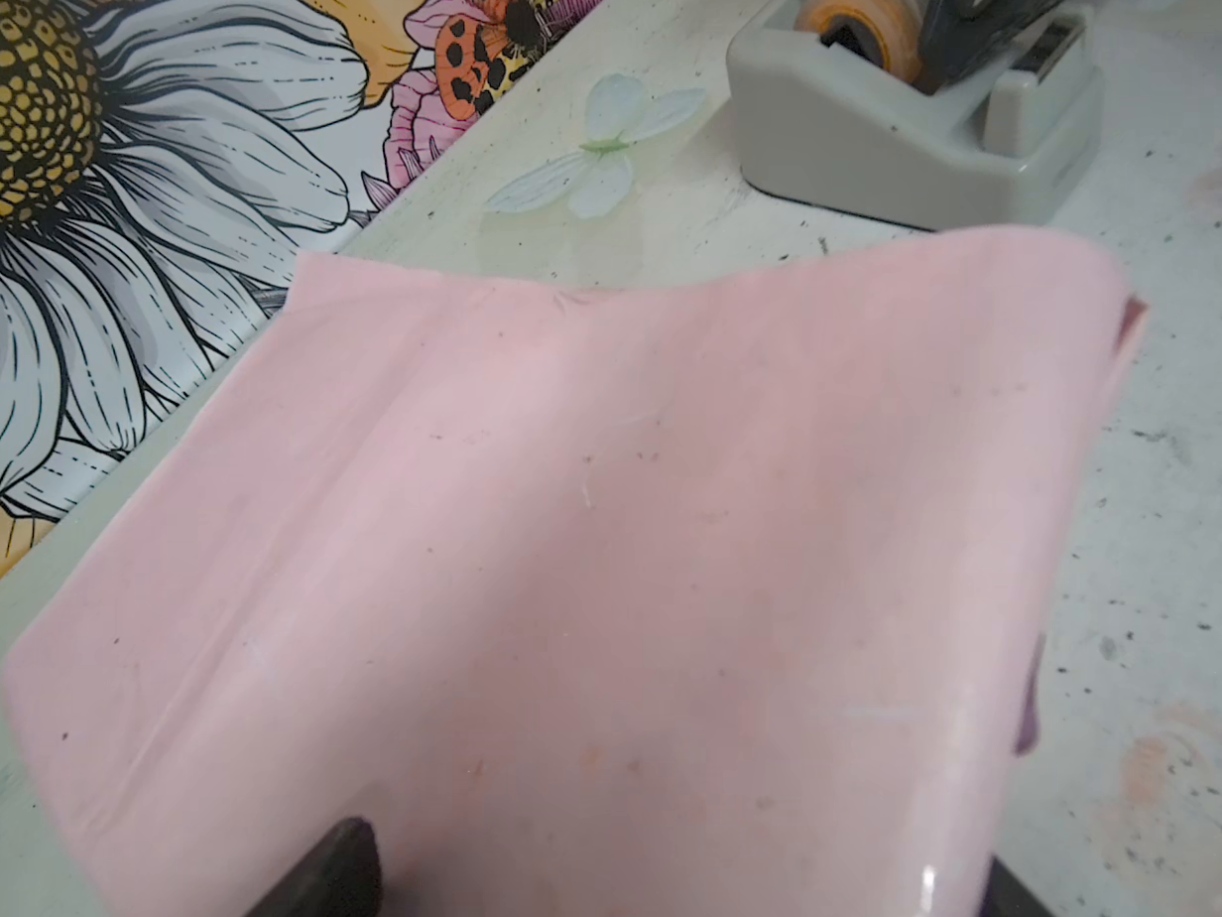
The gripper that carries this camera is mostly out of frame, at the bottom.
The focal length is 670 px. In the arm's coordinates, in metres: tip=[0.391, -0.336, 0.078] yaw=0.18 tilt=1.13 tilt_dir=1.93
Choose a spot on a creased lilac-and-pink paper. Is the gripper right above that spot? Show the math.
Creased lilac-and-pink paper: pixel (585, 586)
Spot straight below the gripper: (645, 866)
Gap right in the image ≈ -0.004 m
Gap up in the image ≈ 0.034 m
Image right, in the arm's axes = (cos(yaw), sin(yaw)) = (cos(0.18), sin(0.18)) = (0.984, 0.179)
Image up, in the arm's axes = (-sin(yaw), cos(yaw)) = (-0.179, 0.984)
Move = gap right · image right + gap up · image up = -0.004 · (0.984, 0.179) + 0.034 · (-0.179, 0.984) = (-0.010, 0.033) m
Goal = tip + move = (0.391, -0.336) + (-0.010, 0.033) = (0.381, -0.303) m
Length of the move = √((-0.010)² + 0.033²) = 0.034 m
Lined up (within 0.02 m)? 0.034 ≥ 0.02, so no
